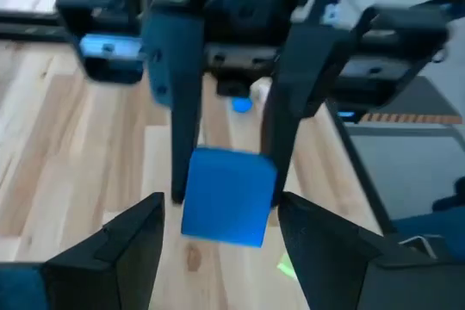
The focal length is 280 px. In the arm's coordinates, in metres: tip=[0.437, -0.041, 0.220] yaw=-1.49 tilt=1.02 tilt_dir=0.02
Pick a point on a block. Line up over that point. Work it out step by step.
Block: at (232, 176)
Going straight down, the gripper lands at: (224, 206)
Error right in the image ≈ 0.002 m
Error up in the image ≈ 0.007 m
Image right, in the arm's axes = (cos(yaw), sin(yaw)) = (cos(-1.49), sin(-1.49)) = (0.081, -0.997)
Image up, in the arm's axes = (-sin(yaw), cos(yaw)) = (0.997, 0.081)
Move = error right * image right + error up * image up = 0.002 * (0.081, -0.997) + 0.007 * (0.997, 0.081) = (0.007, -0.001) m
New position = tip + move = (0.437, -0.041) + (0.007, -0.001) = (0.444, -0.042) m
Distance to move = sqrt(0.007^2 + (-0.001)^2) = 0.007 m
Lined up to begin with (within 0.02 m)? 0.007 < 0.02, so yes
